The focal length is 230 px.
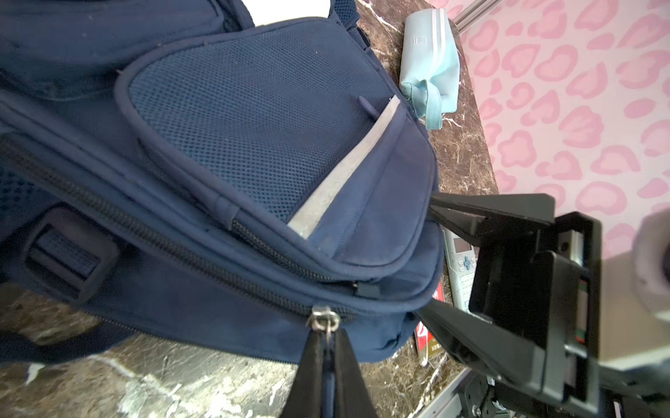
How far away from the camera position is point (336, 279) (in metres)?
0.098

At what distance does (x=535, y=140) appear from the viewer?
58.5 cm

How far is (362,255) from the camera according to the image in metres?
0.106

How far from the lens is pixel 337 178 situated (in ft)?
0.411

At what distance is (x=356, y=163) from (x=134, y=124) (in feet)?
0.344

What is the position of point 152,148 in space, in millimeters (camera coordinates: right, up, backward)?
(-66, 21, -89)

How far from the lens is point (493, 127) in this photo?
0.652 m

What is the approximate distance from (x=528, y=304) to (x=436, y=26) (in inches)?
18.42

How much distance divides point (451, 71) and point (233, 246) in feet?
1.543

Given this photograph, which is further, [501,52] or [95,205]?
[501,52]

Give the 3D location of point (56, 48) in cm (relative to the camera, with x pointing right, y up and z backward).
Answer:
(-10.7, 6.0, -9.2)

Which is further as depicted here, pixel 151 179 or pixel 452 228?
pixel 452 228

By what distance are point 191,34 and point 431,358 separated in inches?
16.34

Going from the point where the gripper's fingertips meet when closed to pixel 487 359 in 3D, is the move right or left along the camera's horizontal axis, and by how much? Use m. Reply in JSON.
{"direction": "right", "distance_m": 0.083}

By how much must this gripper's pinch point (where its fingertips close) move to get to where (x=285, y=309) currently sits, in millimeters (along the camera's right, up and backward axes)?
(-16, 12, -2)

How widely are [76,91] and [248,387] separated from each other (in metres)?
0.211

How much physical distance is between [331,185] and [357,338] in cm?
7.4

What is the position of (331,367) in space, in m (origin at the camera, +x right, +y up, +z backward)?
(0.002, -0.047, -0.074)

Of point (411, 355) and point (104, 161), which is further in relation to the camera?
point (411, 355)

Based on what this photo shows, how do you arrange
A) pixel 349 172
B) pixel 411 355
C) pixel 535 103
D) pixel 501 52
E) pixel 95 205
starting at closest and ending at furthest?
pixel 95 205 → pixel 349 172 → pixel 411 355 → pixel 535 103 → pixel 501 52

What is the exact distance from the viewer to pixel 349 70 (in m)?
0.216

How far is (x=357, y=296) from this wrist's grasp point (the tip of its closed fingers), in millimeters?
22

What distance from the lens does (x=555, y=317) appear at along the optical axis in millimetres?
119

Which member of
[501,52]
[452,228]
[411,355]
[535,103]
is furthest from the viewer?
[501,52]

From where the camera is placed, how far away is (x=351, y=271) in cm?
9.8

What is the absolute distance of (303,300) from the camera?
0.094m

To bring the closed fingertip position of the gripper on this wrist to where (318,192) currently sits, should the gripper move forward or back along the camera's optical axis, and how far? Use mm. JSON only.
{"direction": "forward", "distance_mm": 21}
